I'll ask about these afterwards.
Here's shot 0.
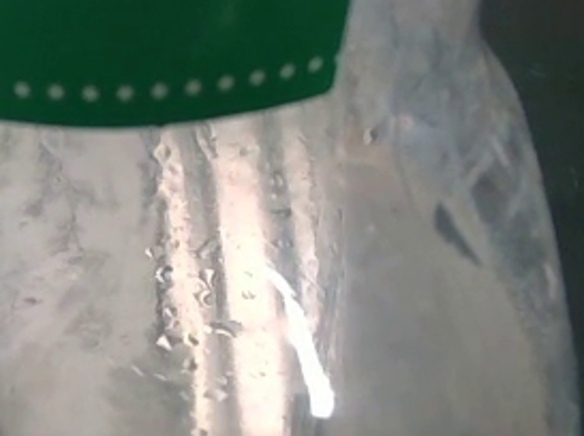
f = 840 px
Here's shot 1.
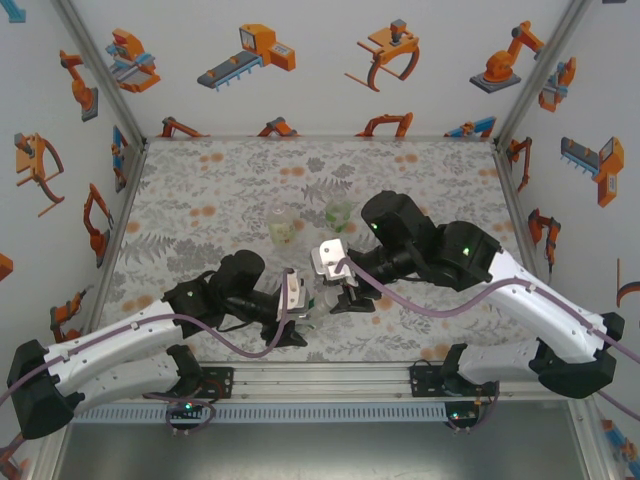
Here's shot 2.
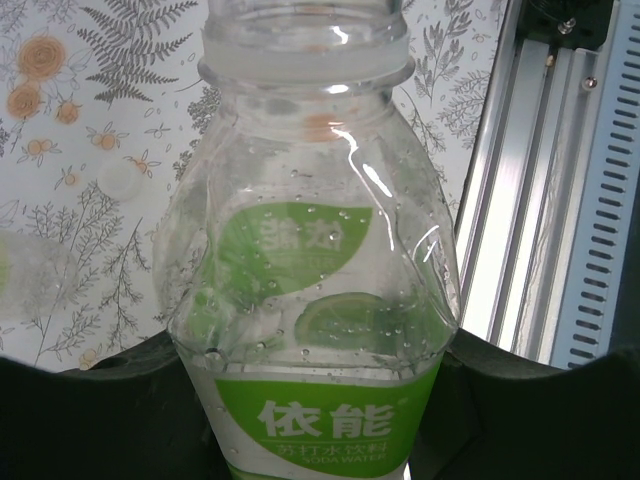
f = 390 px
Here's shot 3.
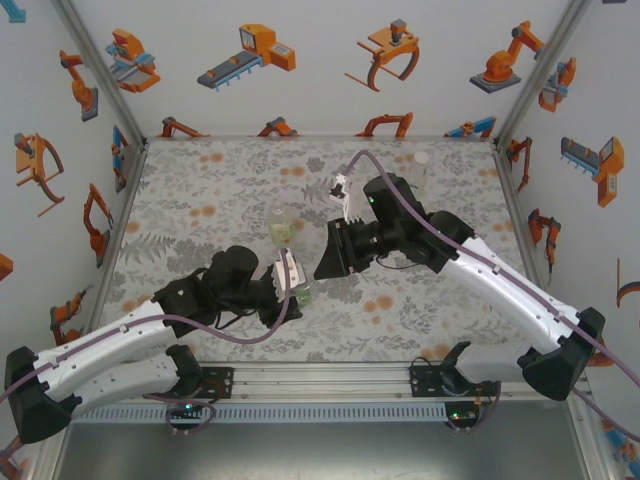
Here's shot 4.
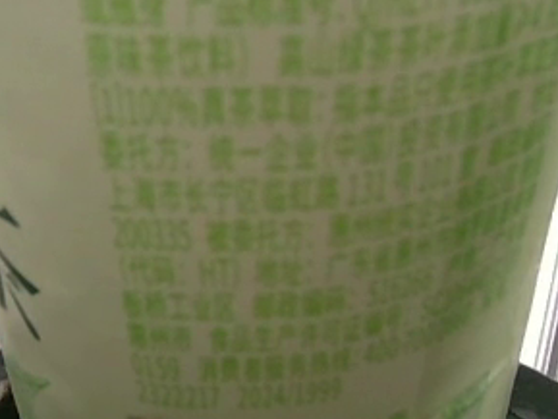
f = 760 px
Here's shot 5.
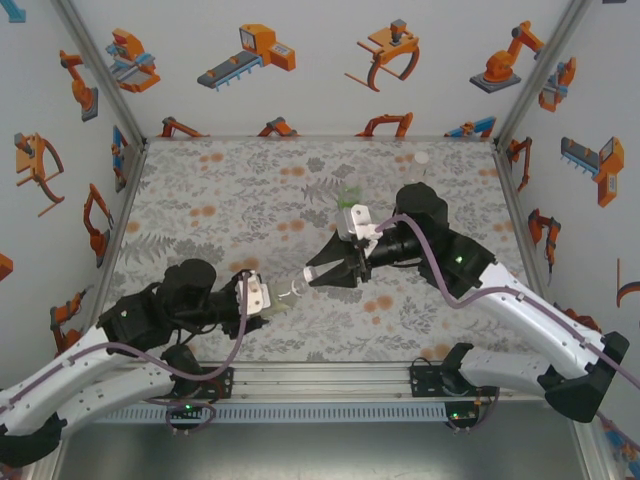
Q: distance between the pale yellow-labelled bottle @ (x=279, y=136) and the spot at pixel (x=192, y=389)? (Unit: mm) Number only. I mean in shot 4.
23
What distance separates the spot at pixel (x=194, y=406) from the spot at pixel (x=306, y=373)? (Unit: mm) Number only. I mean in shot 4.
10
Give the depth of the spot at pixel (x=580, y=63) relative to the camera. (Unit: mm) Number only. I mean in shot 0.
382
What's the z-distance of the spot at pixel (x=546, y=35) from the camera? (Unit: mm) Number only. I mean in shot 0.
383
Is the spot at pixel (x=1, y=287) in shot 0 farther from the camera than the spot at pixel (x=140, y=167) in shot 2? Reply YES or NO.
NO.
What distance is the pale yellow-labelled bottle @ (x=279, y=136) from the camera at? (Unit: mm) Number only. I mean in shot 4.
51
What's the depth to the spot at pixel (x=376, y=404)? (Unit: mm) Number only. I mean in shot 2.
73
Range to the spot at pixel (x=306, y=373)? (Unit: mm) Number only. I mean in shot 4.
61
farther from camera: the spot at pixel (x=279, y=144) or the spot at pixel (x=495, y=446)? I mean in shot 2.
spot at pixel (x=279, y=144)
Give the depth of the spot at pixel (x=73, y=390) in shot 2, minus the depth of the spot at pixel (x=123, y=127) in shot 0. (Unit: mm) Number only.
-254
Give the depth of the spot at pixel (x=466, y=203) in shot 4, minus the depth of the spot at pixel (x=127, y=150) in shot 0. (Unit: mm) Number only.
-237
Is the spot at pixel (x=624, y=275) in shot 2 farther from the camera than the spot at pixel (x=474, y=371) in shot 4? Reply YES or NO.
YES.
